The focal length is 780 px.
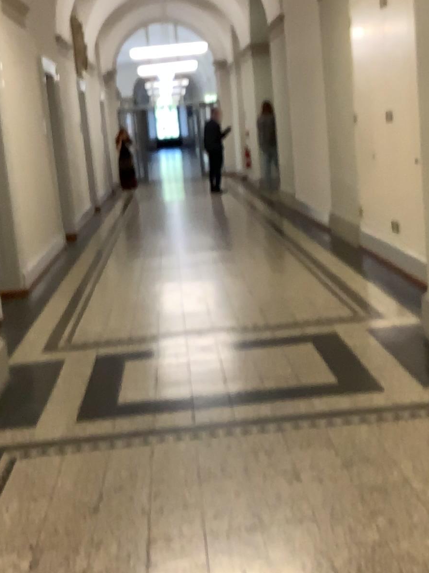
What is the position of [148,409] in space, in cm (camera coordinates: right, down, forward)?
(-34, 63, 410)

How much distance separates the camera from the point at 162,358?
4825 millimetres

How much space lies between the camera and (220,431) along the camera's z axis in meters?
3.76

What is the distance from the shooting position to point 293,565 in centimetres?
261

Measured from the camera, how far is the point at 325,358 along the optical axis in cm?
470

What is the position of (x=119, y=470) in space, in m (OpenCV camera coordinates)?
(-0.41, 0.79, 3.43)

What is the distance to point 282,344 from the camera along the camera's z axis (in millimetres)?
4962

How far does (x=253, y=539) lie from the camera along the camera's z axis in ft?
9.13

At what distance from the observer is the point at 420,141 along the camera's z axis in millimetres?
4607

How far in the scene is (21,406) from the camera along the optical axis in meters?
4.34

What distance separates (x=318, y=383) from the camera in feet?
14.1

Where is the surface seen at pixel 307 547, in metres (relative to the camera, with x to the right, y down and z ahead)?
(0.31, 0.87, 2.71)
